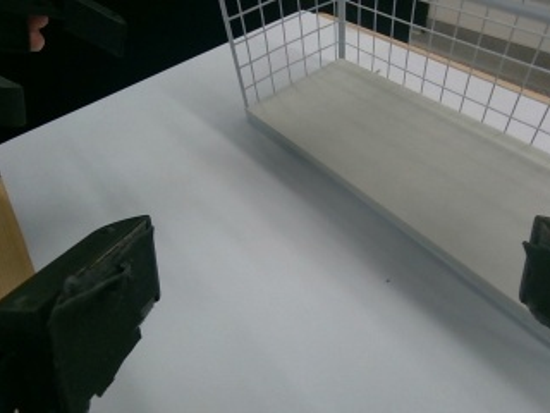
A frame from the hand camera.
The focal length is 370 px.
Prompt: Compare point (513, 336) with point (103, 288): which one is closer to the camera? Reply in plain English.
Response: Point (103, 288) is closer to the camera.

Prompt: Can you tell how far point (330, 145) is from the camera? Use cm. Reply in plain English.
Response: I'd estimate 37.2 centimetres.

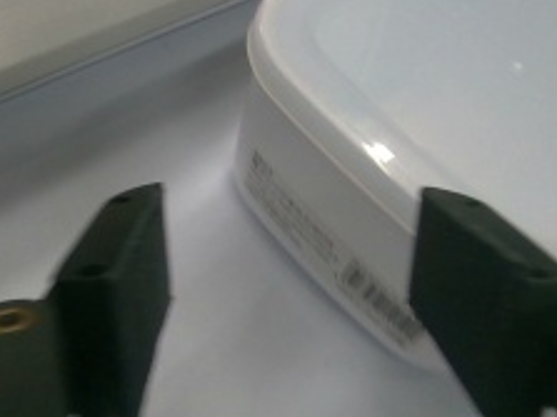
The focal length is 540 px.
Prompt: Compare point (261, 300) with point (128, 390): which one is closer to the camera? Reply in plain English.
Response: Point (128, 390) is closer to the camera.

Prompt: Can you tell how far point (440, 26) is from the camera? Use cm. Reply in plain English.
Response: I'd estimate 16.5 centimetres.

